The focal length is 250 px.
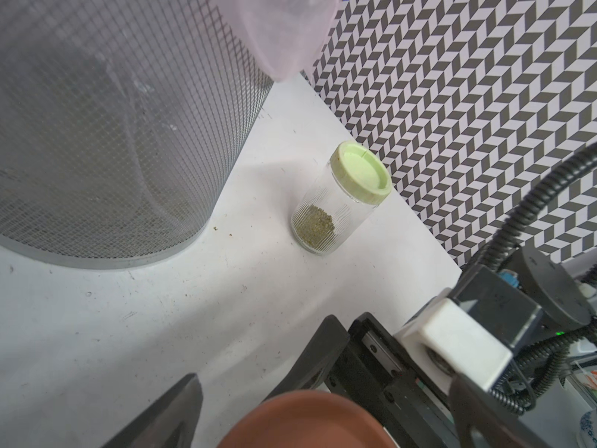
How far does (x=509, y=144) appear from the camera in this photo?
1.675 feet

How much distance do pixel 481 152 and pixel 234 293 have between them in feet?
1.95

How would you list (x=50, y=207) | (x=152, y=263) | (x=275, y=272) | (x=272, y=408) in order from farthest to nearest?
(x=275, y=272), (x=152, y=263), (x=50, y=207), (x=272, y=408)

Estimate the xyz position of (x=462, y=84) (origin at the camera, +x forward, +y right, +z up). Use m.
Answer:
(0.538, 0.355, 0.280)

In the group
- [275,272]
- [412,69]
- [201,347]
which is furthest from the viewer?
[412,69]

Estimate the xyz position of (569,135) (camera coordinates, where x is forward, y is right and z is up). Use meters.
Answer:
(0.452, 0.511, 0.158)

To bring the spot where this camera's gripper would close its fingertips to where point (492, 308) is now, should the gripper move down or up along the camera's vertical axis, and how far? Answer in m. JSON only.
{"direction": "up", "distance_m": 0.023}

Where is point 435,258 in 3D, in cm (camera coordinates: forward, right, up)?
(53.1, 30.2, -7.2)

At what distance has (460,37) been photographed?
521 millimetres

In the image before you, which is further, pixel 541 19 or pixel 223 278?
pixel 541 19

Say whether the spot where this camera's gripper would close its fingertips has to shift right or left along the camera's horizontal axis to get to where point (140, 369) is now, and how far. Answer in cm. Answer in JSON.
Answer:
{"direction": "left", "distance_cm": 12.2}

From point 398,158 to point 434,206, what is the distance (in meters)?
0.15

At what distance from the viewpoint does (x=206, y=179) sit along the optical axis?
0.622 feet

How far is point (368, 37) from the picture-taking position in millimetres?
635

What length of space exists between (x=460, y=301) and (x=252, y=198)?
11.25 inches

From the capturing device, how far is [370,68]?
65.0cm

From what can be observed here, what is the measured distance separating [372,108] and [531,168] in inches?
14.79

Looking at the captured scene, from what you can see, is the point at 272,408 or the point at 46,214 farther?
the point at 46,214

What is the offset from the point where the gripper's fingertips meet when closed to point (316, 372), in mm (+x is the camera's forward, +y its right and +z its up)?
(53, 6, -28)

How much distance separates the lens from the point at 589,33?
412 millimetres

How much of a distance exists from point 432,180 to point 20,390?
0.71 metres

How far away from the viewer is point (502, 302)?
0.10m

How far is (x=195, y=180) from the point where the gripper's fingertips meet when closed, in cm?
14.3

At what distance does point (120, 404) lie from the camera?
170 mm

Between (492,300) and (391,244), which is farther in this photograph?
(391,244)

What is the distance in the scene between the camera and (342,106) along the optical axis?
28.35 inches

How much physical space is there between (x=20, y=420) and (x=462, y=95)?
74.8cm
